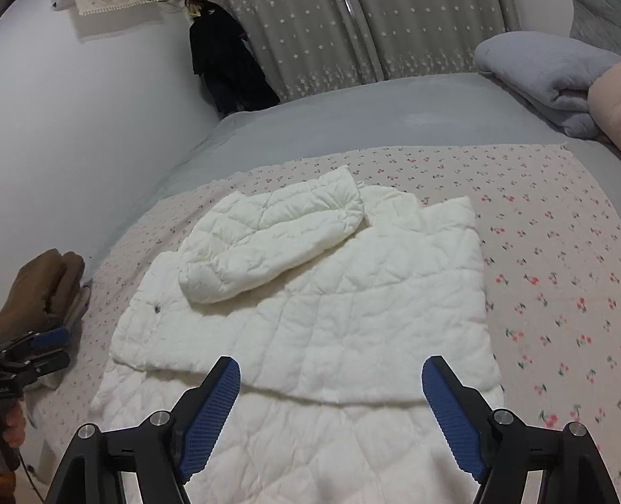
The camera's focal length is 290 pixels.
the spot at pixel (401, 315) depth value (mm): 234
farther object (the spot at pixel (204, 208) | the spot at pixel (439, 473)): spot at pixel (204, 208)
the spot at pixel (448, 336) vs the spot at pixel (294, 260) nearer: spot at pixel (448, 336)
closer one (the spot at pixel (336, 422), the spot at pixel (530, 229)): spot at pixel (336, 422)
